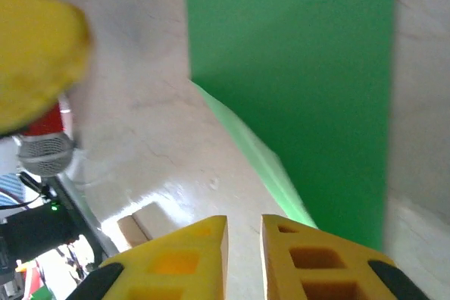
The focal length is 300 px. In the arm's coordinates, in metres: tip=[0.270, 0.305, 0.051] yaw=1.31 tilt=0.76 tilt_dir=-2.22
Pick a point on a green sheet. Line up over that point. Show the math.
Green sheet: at (290, 14)
Spot straight below the gripper: (309, 188)
Offset right in the image ~ -0.008 m
Offset up in the image ~ 0.069 m
Image right, in the arm's axes = (cos(yaw), sin(yaw)) = (cos(1.31), sin(1.31)) = (0.258, 0.966)
Image up, in the arm's axes = (-sin(yaw), cos(yaw)) = (-0.966, 0.258)
Move = offset right * image right + offset up * image up = -0.008 * (0.258, 0.966) + 0.069 * (-0.966, 0.258) = (-0.069, 0.010) m
Target = tip + move = (0.270, 0.305) + (-0.069, 0.010) = (0.201, 0.315) m
Distance to move = sqrt((-0.069)**2 + 0.010**2) = 0.070 m
Already lined up (within 0.02 m)? 0.070 >= 0.02, so no
